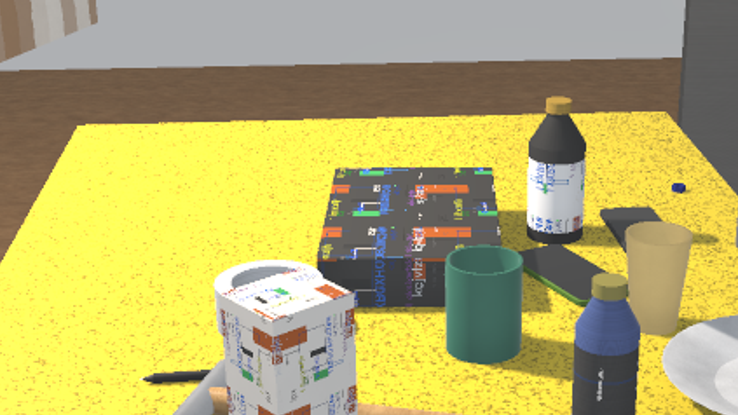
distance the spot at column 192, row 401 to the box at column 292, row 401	22 cm
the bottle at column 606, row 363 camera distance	110 cm
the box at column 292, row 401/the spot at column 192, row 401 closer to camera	the box at column 292, row 401
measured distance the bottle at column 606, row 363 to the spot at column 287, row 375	29 cm
